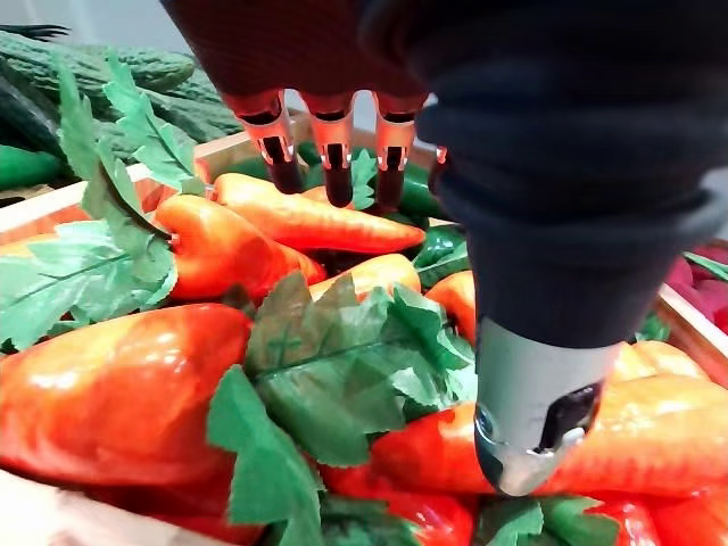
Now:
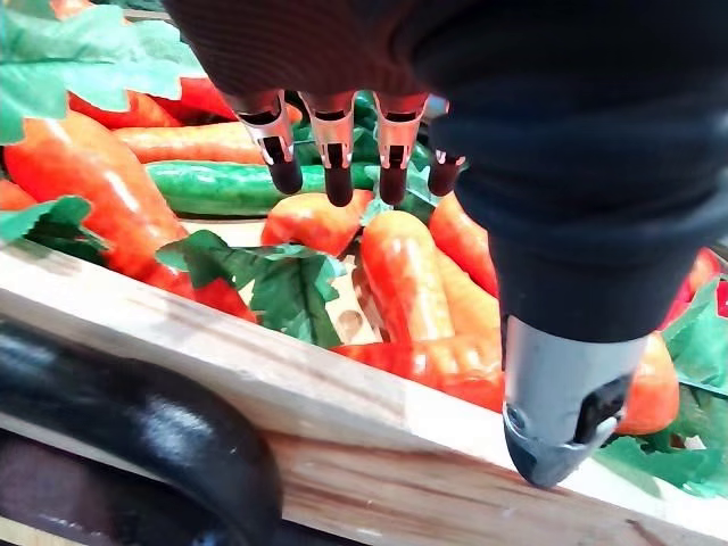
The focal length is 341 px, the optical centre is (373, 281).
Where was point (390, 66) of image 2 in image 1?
on the gripper
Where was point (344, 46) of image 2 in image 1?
on the gripper
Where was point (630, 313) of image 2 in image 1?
on the gripper
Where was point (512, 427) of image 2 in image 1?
on the gripper
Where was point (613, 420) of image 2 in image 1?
on the gripper
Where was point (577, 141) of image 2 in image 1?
on the gripper
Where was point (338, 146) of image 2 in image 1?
on the gripper
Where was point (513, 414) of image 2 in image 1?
on the gripper
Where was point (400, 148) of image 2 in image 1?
on the gripper
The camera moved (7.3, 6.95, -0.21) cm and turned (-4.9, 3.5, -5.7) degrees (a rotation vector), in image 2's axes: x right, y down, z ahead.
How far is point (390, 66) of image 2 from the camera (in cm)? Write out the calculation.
Match in image 1: it moves with the camera, so can't triangulate
Depth ≈ 7.0 cm
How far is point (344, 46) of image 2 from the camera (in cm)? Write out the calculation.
Match in image 1: it moves with the camera, so can't triangulate
Depth ≈ 6.6 cm
